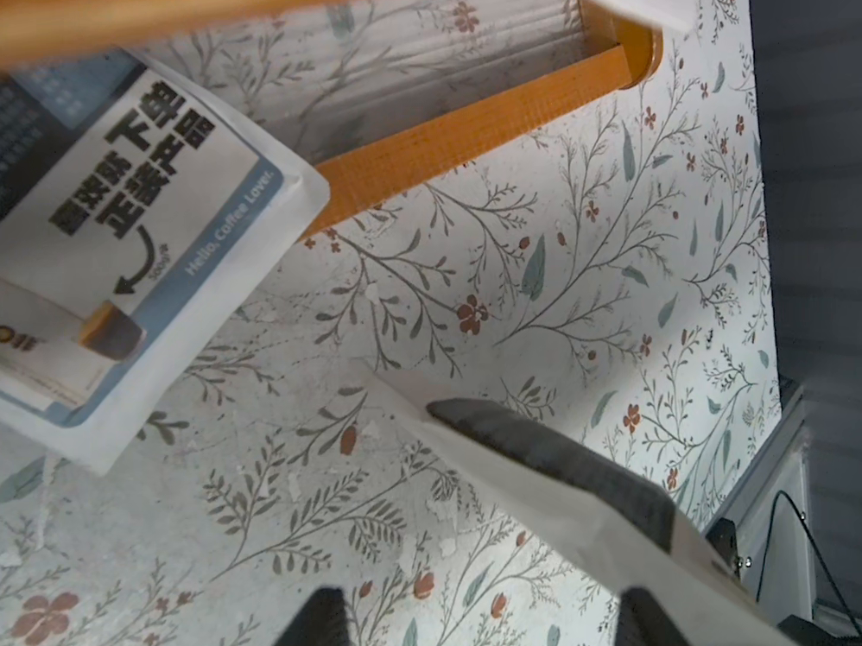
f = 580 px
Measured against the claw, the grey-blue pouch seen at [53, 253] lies left.
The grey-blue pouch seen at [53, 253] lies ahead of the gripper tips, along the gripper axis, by 5 cm.
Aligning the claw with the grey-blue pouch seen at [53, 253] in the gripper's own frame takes 9 cm left and 4 cm up.
